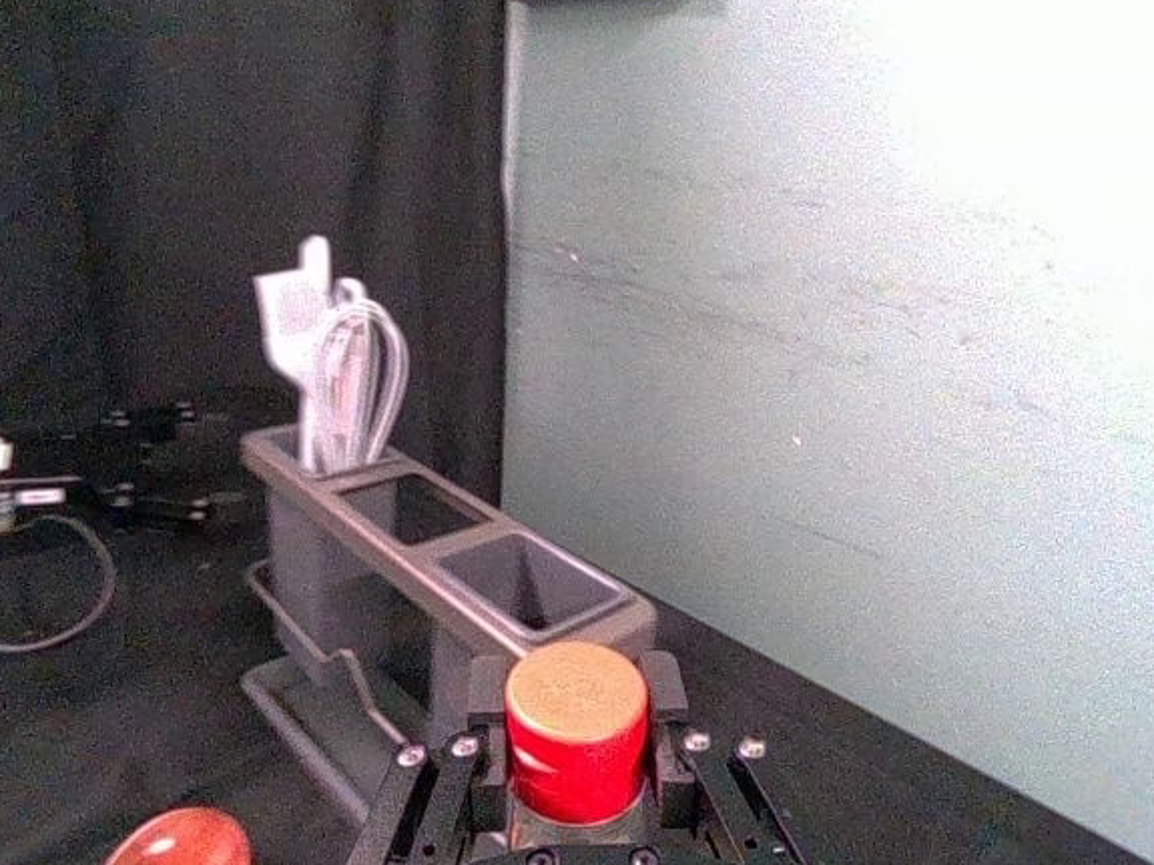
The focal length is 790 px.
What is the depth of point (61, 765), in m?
0.398
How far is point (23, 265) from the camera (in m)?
0.782
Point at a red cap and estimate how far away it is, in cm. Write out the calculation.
Position in the image: (574, 693)
Opposite edges: (577, 643), (577, 821)
Size in pixels = 821 - 643 = 178 px
Actual size ≈ 3.0 cm
Depth = focal length × actual size / size in pixels = 790 × 3.0 / 178 = 13.3 cm
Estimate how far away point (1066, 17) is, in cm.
58.2
